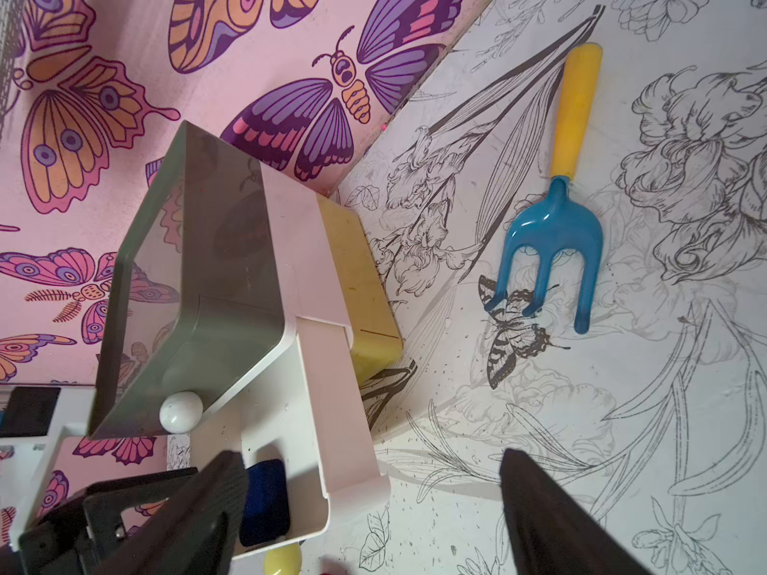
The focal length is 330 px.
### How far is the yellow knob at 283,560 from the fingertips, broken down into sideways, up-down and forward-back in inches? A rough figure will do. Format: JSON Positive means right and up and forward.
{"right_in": -3, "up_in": -8, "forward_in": 3}

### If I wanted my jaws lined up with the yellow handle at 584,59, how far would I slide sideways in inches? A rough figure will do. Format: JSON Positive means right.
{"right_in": 7}

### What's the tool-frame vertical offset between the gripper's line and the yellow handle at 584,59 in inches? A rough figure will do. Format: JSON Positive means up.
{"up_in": 5}

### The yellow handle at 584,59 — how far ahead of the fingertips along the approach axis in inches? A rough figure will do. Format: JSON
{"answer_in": 10}

